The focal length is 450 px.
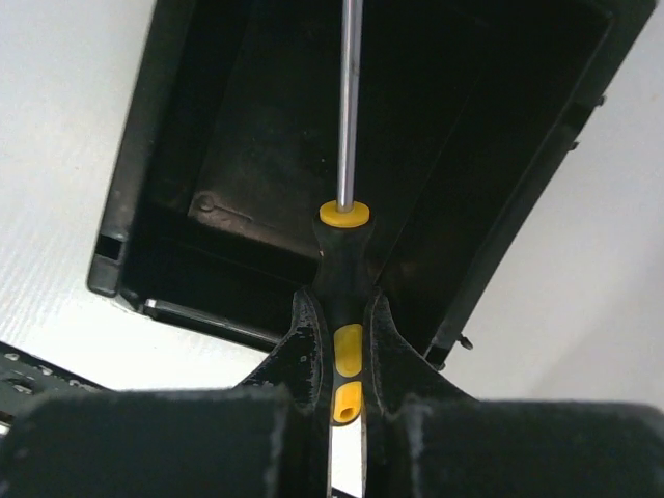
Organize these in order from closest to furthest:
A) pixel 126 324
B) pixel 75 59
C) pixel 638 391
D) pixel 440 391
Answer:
pixel 440 391
pixel 75 59
pixel 126 324
pixel 638 391

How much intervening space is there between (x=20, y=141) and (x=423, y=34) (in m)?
0.180

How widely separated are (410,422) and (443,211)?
0.153m

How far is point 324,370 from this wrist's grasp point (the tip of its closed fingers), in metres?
0.065

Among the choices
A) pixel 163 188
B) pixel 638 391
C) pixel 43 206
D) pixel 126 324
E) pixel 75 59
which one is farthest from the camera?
pixel 638 391

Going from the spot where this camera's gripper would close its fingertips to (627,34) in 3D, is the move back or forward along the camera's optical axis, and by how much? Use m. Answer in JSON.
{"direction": "back", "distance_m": 0.032}

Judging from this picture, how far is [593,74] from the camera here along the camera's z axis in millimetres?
122

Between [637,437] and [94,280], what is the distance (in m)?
0.159

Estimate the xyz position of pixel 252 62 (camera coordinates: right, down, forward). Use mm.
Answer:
(-33, -78, 188)

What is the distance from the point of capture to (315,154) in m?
0.204

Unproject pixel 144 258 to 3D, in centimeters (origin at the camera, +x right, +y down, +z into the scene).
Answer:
(-7.0, 0.4, 17.2)

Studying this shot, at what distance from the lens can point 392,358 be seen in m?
0.089

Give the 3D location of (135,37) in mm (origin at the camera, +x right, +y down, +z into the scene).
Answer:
(-80, -86, 184)

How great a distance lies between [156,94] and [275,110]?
75 mm

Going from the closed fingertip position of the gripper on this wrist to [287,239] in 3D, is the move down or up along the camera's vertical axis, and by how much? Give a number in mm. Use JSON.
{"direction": "up", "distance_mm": 22}

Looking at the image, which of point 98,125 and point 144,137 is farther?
point 98,125

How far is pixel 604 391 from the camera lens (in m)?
0.273

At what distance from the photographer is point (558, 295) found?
242 millimetres

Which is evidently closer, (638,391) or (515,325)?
(515,325)

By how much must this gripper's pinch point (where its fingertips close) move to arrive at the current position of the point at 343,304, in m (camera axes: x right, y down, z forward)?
(-0.003, -0.002, -0.028)

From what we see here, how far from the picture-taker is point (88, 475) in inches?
1.25

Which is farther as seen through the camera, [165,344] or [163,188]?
[165,344]

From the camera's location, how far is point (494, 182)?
0.147 metres

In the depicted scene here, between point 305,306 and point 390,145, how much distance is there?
0.108 metres

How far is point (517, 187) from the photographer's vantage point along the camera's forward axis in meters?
0.133

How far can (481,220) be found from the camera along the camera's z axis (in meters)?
0.145

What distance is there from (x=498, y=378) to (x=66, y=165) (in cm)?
25.4
